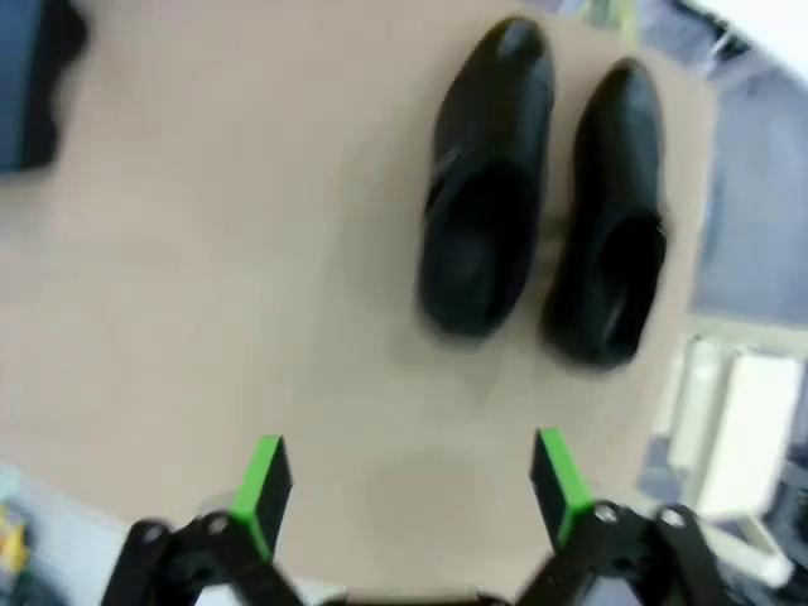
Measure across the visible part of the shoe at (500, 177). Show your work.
True span ≈ 8.0 cm
Edges: (433, 169), (544, 183)
Span in pixels = sqrt((544 - 433)^2 + (183 - 169)^2) = 112 px
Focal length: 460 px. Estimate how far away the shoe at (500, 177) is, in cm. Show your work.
Distance = focal length * true span / span in pixels = 460 * 8.0 / 112 = 32.9 cm
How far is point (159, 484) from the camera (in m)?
0.397
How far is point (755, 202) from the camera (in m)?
1.192
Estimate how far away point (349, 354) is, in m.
0.389
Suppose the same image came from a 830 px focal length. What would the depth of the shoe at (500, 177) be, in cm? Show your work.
Distance = focal length * true span / span in pixels = 830 * 8.0 / 112 = 59.3 cm
